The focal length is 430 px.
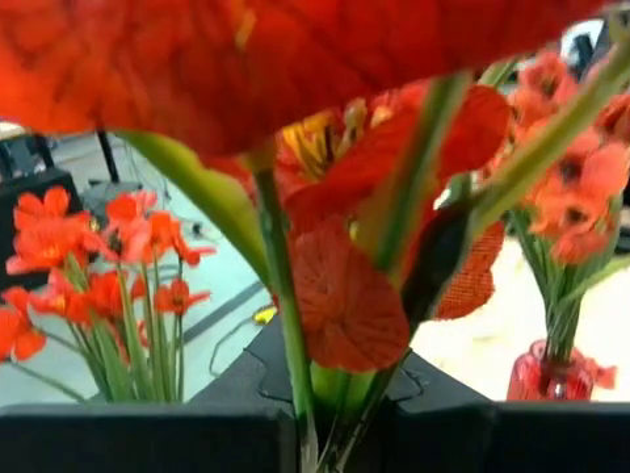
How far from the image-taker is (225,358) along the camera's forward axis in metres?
1.734

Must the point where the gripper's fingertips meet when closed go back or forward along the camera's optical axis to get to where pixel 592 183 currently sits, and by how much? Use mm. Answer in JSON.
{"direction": "forward", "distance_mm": 54}

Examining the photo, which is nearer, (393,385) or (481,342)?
(393,385)

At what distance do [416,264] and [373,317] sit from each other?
1.2 cm

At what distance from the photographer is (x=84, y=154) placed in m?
4.176

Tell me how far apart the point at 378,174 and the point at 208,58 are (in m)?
0.032

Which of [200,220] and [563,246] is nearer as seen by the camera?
[563,246]

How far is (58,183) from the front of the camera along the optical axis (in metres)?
2.271

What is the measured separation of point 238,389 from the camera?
0.061m

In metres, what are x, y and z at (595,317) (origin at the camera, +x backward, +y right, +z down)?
(-0.550, 0.343, 0.099)

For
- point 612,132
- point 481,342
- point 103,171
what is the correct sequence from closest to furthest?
point 612,132
point 481,342
point 103,171

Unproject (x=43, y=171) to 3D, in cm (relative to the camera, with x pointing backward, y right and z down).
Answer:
(-237.3, -160.5, -38.6)

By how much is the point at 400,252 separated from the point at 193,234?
9.139 ft

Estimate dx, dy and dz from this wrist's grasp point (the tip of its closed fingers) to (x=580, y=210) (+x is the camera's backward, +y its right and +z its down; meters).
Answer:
(-0.053, 0.096, -0.029)

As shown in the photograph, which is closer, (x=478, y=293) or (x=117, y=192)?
(x=478, y=293)

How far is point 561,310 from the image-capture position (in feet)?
0.903

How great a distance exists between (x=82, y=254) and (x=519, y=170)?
7.03 inches

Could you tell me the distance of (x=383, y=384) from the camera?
0.064 m

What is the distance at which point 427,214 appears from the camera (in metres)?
0.066

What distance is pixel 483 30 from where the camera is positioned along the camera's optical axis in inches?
1.68

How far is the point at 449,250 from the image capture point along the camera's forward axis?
0.068 m

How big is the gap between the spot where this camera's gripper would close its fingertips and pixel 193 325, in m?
1.942

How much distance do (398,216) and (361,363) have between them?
0.075ft

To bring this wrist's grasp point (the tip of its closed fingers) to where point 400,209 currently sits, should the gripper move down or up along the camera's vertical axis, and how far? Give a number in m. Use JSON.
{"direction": "up", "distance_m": 0.024}

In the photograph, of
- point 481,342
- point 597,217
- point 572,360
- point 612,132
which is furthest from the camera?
point 481,342

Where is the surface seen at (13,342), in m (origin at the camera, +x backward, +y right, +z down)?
(-0.190, -0.144, 0.051)
